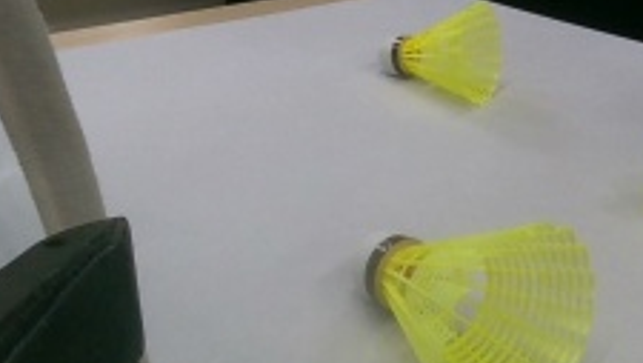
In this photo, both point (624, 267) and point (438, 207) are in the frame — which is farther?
point (438, 207)

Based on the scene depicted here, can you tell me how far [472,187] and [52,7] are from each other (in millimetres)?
1520

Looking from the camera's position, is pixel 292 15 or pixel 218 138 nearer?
pixel 218 138

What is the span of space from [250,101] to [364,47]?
0.472ft

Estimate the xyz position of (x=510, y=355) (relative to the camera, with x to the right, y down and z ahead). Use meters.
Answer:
(0.063, 0.058, 0.199)

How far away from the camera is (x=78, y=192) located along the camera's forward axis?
115 millimetres

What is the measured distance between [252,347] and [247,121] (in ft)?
0.587

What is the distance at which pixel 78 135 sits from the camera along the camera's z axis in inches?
4.43

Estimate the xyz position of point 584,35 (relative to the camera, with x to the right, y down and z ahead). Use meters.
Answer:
(0.245, -0.136, 0.562)

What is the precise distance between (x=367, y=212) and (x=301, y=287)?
0.201 feet

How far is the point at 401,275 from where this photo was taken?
0.199m

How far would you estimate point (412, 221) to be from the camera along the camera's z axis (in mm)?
279

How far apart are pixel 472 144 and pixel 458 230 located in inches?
3.70

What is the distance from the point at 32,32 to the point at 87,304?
0.158 feet

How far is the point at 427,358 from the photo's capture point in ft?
0.566

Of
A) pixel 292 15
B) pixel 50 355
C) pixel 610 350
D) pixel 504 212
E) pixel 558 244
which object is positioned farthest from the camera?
pixel 292 15

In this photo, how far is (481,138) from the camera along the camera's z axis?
36.0 centimetres

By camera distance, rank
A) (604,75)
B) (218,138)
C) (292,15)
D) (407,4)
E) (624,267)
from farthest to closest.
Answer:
(407,4) > (292,15) > (604,75) > (218,138) > (624,267)

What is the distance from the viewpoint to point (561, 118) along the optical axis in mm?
393

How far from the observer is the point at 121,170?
1.002 feet

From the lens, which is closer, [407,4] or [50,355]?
[50,355]

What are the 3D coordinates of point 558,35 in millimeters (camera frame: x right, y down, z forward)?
(219, -134, 558)

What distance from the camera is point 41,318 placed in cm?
6.5
